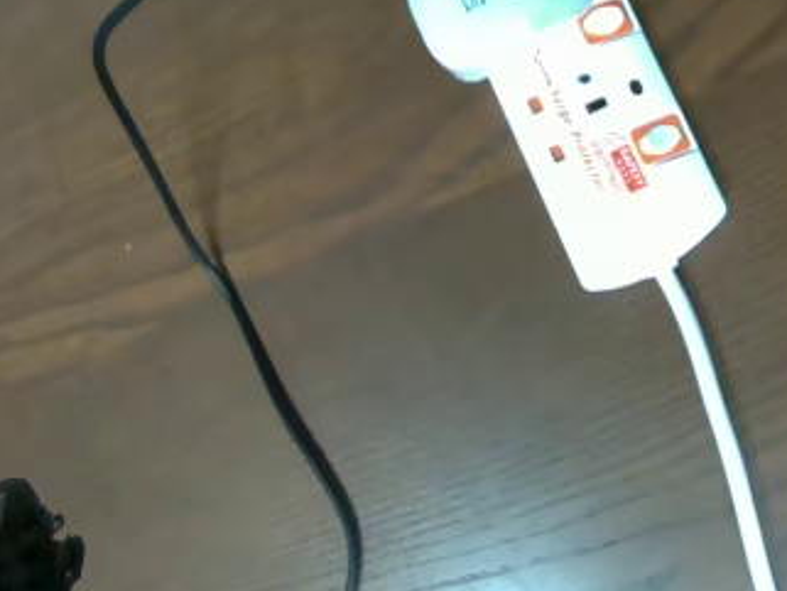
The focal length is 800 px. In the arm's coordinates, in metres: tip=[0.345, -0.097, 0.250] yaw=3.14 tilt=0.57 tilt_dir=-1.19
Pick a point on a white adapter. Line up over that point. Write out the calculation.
White adapter: at (528, 25)
Spot straight below the gripper: (562, 367)
Error right in the image: about -0.006 m
Error up in the image: about 0.131 m
Image right, in the arm's axes = (cos(yaw), sin(yaw)) = (cos(3.14), sin(3.14)) = (-1.000, 0.002)
Image up, in the arm's axes = (-sin(yaw), cos(yaw)) = (-0.002, -1.000)
Move = error right * image right + error up * image up = -0.006 * (-1.000, 0.002) + 0.131 * (-0.002, -1.000) = (0.006, -0.131) m
Goal = tip + move = (0.345, -0.097) + (0.006, -0.131) = (0.351, -0.228) m
Length of the move = sqrt(0.006^2 + (-0.131)^2) = 0.131 m
Already lined up (within 0.02 m)? 0.131 >= 0.02, so no
